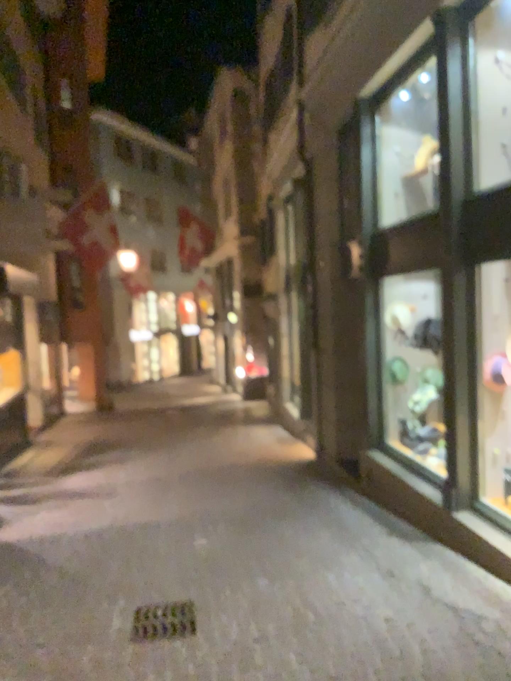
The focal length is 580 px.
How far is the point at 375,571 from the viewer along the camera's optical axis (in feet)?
13.1

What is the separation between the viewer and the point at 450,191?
173 inches

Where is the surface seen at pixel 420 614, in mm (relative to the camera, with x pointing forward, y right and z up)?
(3352, 962, -1631)

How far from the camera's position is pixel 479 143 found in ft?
14.5

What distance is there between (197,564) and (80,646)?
4.07 feet

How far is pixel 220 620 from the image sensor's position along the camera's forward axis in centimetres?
345

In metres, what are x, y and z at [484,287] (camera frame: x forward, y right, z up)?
(4.33, 1.72, 0.34)

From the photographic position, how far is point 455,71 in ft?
14.4

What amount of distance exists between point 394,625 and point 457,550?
1.29 metres

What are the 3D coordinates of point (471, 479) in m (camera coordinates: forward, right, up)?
(4.51, 1.69, -1.14)

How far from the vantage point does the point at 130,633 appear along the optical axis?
3.36 m

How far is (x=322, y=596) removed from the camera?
3.68m

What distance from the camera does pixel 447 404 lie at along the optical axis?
4.59 meters

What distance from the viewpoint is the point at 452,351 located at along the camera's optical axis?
4.49m
